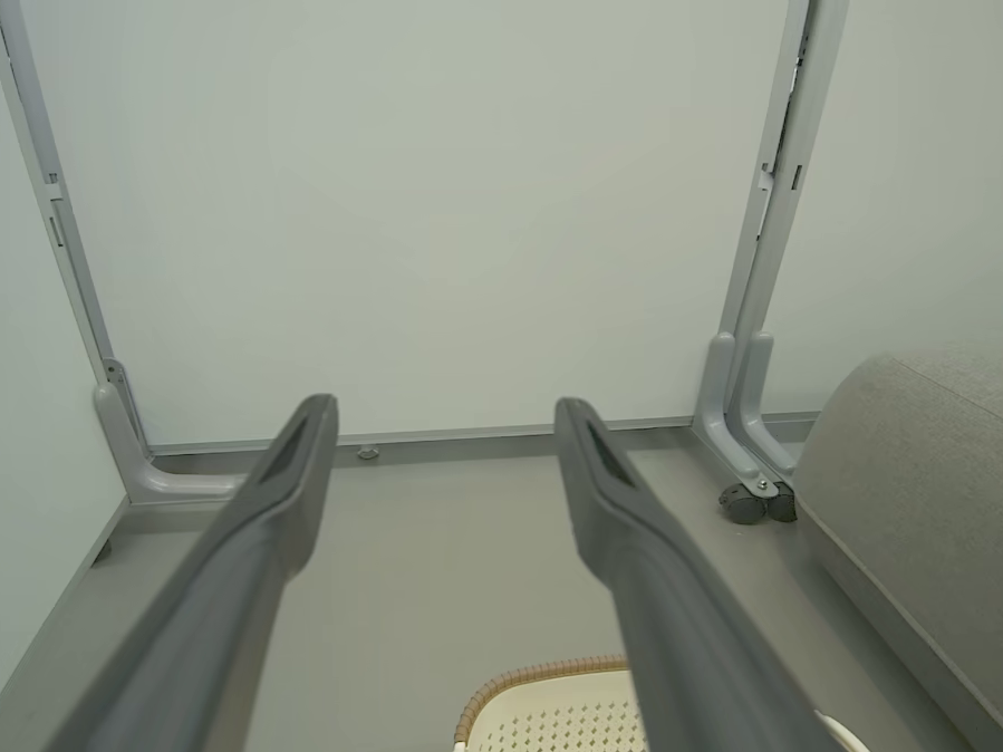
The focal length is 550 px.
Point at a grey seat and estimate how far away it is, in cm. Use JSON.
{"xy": [972, 500], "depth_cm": 46.3}
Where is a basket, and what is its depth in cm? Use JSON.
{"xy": [550, 740], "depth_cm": 48.4}
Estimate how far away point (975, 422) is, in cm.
48.2
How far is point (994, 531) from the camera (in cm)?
44.3
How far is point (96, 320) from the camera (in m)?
0.752
